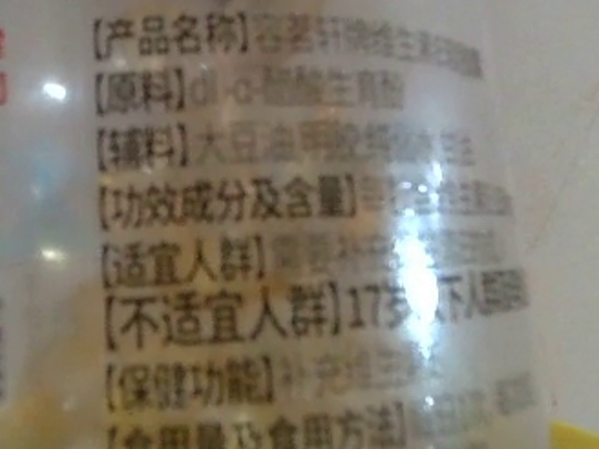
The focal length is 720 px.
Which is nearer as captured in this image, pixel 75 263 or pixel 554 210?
pixel 75 263

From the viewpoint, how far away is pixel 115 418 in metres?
0.042

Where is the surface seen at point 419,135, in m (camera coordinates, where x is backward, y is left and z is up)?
(-0.052, -0.008, 0.006)

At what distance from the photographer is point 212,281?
0.044 meters

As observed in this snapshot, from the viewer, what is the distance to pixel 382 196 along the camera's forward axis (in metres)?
0.050

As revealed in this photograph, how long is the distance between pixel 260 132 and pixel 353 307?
0.042 feet

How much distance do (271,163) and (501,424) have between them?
0.088ft

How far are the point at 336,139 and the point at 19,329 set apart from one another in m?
0.024

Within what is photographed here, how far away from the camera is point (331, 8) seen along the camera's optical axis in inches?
1.97

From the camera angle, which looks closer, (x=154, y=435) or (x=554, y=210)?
(x=154, y=435)

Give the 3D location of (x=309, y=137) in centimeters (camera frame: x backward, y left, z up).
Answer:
(-4.7, -0.1, 0.6)

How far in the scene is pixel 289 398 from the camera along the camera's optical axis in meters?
0.045

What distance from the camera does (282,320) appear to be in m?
0.045

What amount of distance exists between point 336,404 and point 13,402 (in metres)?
0.020

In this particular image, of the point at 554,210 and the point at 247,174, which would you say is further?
the point at 554,210

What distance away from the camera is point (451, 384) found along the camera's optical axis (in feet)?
0.170

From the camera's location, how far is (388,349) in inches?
1.91

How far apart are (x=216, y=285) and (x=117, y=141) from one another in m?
0.011

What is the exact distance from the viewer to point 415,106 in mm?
53

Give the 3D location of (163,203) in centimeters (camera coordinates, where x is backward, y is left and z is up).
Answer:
(-4.4, 0.8, 0.1)
